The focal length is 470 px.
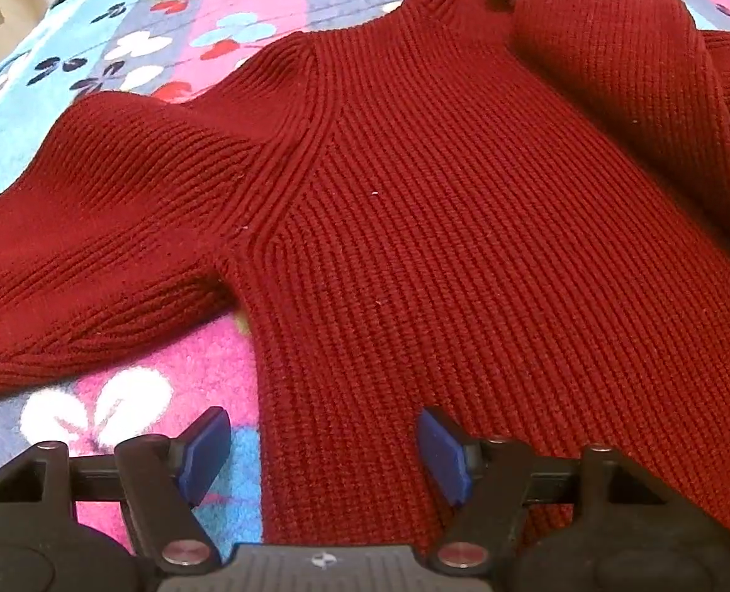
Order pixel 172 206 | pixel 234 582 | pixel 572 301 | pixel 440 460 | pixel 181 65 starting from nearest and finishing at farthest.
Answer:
pixel 234 582, pixel 440 460, pixel 572 301, pixel 172 206, pixel 181 65

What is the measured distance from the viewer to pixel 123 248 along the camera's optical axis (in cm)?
19.9

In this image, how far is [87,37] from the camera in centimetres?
39.5

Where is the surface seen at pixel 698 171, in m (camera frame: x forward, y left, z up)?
(0.187, -0.170, 0.063)

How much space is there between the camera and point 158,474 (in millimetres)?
81

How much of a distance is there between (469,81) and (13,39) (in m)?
1.909

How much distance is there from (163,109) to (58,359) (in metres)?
0.144

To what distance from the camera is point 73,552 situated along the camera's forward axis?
0.166ft

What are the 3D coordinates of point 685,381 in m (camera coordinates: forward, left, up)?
(0.147, -0.123, -0.032)

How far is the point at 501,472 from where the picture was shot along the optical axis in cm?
8.8

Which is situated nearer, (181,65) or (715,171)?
(715,171)

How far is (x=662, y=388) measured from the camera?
146mm

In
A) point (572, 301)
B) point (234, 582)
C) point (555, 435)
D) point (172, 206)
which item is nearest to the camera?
point (234, 582)

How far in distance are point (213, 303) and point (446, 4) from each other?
27.3cm

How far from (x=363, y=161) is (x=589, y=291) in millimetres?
120

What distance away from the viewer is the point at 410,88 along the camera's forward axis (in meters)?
0.252

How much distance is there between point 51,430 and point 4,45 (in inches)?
73.66

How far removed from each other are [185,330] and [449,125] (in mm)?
166

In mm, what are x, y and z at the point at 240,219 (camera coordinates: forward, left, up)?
(203, 56, 34)

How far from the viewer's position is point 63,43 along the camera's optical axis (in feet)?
1.295

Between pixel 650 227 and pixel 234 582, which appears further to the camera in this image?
pixel 650 227

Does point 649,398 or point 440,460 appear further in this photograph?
point 649,398

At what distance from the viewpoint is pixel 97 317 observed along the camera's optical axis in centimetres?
17.7
